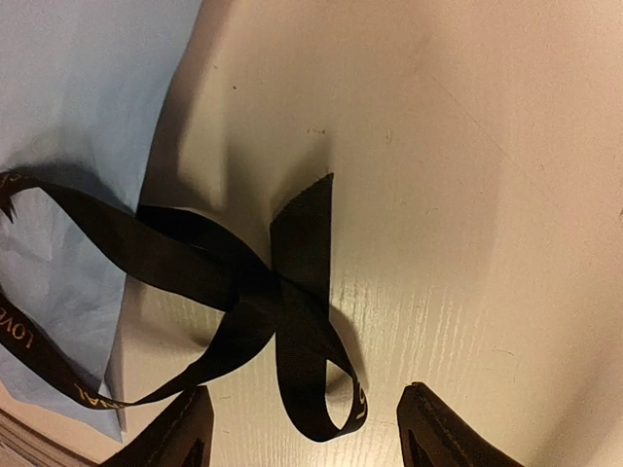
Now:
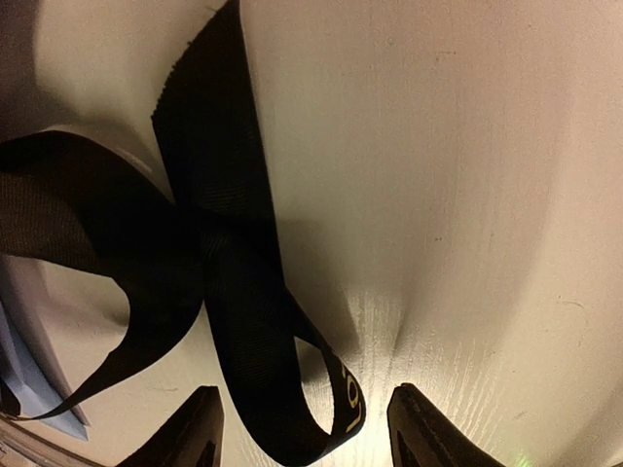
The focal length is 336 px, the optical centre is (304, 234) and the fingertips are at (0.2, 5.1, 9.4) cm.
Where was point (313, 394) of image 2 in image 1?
[330, 405]
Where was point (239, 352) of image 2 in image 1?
[292, 369]
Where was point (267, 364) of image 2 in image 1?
[307, 378]
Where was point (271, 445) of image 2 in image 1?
[303, 426]
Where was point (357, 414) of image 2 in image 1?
[363, 410]
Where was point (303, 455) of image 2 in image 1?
[322, 436]
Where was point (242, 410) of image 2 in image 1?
[286, 400]
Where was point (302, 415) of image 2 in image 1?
[323, 412]
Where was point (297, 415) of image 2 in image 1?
[320, 411]
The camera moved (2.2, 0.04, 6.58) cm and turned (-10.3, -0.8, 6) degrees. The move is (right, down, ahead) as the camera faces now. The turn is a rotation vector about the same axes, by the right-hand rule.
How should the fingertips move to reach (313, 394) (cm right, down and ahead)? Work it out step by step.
Match in image 1: (330, 405)
Lens distortion: too large to triangulate
Depth: about 11.3 cm
Right of the camera: about 0.3 cm
Down from the camera: about 5.8 cm
From the fingertips = (right, down, depth) - fingertips = (0.3, 5.8, 11.3) - (0.2, 5.1, 9.4) = (0.1, 0.7, 1.9) cm
Between the fingers? maybe
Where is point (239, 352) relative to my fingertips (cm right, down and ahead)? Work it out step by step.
Match in image 1: (292, 369)
Lens distortion: small
Without the rotation = (292, 369) rotated by (10.3, 0.8, -6) degrees = (308, 303)
Disparity in x = 308 - 239 = 69 px
Pixels from centre = 308 - 304 = 4 px
Depth = (focal length * move right - pixels from centre * move ahead) / disparity = (336 * 2.2 - 4 * 6.58) / 69 = (739.2 - 26.32) / 69 = 712.88 / 69 = 10.3 cm
Right of the camera: about -2.1 cm
Down from the camera: about 3.8 cm
From the fingertips = (right, down, depth) - fingertips = (-2.1, 3.8, 10.3) - (0.2, 5.1, 9.4) = (-2.3, -1.3, 0.9) cm
Between the fingers? maybe
